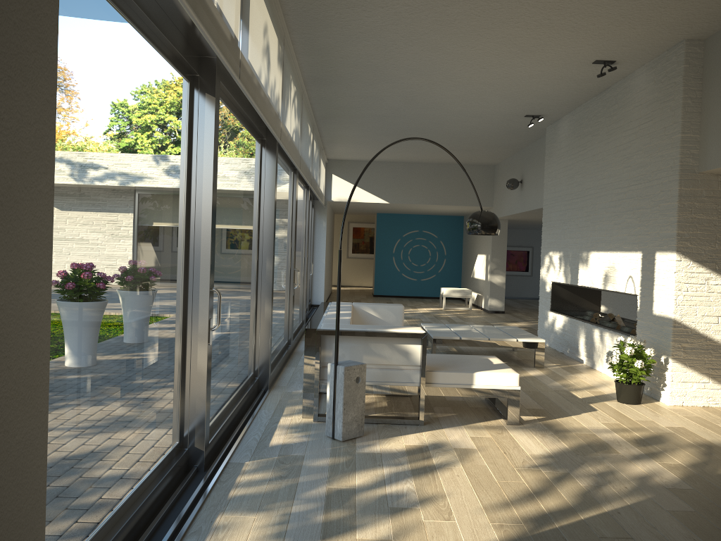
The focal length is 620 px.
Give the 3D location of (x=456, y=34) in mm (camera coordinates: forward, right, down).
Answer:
(5263, 810, -1918)

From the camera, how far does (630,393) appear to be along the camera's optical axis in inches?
205

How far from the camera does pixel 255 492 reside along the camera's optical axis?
10.1ft

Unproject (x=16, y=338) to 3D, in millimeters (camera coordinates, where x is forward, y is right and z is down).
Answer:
(1263, -696, 154)

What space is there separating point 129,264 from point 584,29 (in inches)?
165

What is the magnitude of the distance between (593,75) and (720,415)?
3416mm

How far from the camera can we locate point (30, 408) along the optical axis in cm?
133

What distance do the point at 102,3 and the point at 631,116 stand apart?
5.35m

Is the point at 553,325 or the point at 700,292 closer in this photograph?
the point at 700,292

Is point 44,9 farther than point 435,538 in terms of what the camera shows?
No

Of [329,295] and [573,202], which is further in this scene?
[329,295]

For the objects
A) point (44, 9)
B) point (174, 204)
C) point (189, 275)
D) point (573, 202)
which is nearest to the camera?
point (44, 9)

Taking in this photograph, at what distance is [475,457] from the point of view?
3714mm

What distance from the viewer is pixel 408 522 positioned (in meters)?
2.79

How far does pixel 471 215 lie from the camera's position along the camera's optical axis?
16.5 feet

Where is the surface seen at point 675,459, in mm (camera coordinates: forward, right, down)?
(3814, 1925, 1204)

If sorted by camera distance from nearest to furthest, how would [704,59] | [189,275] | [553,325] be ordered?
[189,275] → [704,59] → [553,325]

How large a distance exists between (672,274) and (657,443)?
1.69 metres

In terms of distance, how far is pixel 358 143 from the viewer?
10775mm

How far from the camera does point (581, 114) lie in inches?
297

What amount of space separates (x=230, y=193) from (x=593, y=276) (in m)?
4.55

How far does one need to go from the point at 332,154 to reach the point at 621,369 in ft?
26.2

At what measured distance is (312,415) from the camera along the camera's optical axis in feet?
14.5
